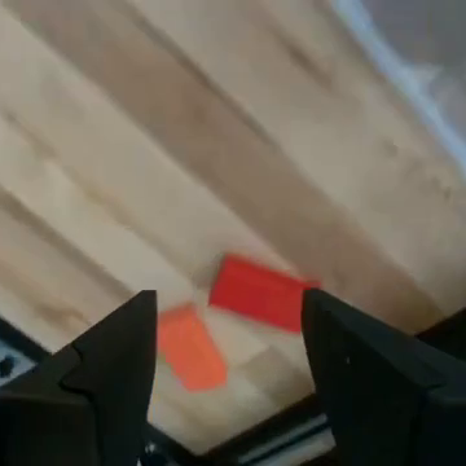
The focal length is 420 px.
Prompt: To bring the red block at (263, 291) into the middle of the view after focusing on the orange block at (189, 348), should I tell the operator to pan left or right?
Response: Right

Prompt: If the orange block at (189, 348) is going to bump into the red block at (263, 291) by moving sideways, it has to move which way in the picture, right or left?
Response: Right

